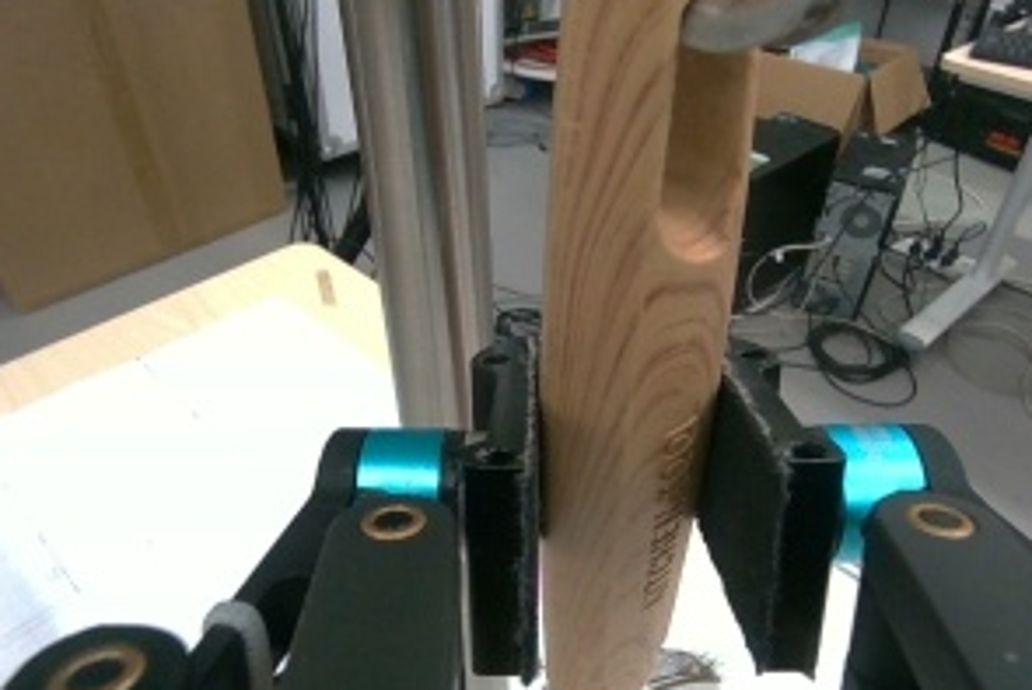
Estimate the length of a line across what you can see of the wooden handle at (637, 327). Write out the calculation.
True span ≈ 2.1 cm
Edge pixels: (546, 320), (724, 335)
Span in the image = √((724 − 546)² + (335 − 320)²) = 179 px
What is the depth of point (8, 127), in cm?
155.6
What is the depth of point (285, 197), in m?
2.12
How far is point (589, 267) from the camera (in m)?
0.08
